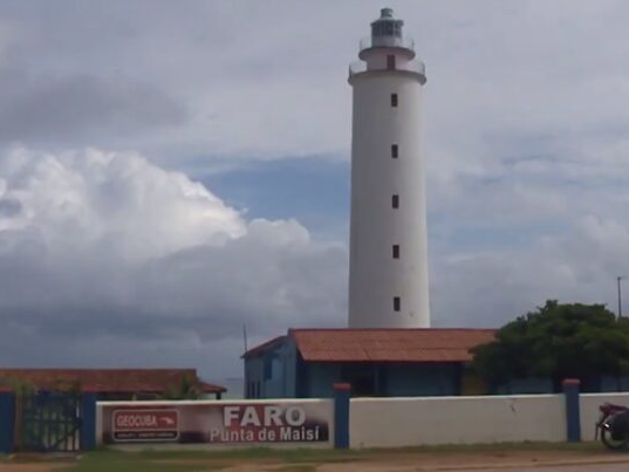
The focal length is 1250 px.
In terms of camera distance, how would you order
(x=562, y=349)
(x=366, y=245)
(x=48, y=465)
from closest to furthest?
(x=48, y=465) → (x=562, y=349) → (x=366, y=245)

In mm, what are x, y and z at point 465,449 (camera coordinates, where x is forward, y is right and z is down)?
(29010, 3519, 4965)

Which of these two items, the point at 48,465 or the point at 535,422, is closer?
the point at 48,465

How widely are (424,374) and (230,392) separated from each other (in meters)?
21.2

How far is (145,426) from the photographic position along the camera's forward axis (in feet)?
93.6

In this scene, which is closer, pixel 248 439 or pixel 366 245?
pixel 248 439

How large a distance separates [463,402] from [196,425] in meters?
6.46

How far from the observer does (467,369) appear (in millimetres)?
43030

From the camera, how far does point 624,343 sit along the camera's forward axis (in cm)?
3950

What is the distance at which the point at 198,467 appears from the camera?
2480cm

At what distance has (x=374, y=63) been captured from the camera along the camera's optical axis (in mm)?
49423

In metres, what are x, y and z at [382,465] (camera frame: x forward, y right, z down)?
(25.08, 1.37, 4.61)

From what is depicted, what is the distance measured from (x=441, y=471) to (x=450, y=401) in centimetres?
652

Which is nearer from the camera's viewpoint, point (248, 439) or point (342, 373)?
point (248, 439)

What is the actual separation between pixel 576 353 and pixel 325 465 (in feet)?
54.2

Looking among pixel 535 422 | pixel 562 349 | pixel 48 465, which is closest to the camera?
pixel 48 465

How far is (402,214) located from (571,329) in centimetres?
1023

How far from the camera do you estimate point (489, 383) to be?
41734mm

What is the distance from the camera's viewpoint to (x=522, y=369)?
40178mm

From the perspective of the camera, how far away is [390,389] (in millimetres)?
42664

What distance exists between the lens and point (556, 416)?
30633 mm

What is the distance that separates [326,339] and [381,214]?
23.7 feet

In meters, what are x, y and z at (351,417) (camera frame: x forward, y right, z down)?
(29.24, 0.88, 4.25)
